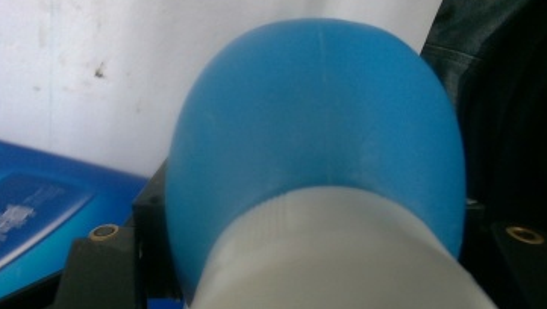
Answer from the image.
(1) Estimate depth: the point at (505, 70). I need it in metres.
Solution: Roughly 0.351 metres.
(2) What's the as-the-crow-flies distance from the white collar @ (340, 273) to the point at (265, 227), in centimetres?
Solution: The distance is about 1.7 centimetres.
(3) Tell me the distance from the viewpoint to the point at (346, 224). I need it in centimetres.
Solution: The depth is 6.3 centimetres.
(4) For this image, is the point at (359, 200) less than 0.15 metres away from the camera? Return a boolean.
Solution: true
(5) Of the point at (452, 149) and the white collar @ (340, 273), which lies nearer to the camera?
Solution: Looks like the white collar @ (340, 273).
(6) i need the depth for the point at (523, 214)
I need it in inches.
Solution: Its depth is about 14.4 inches.
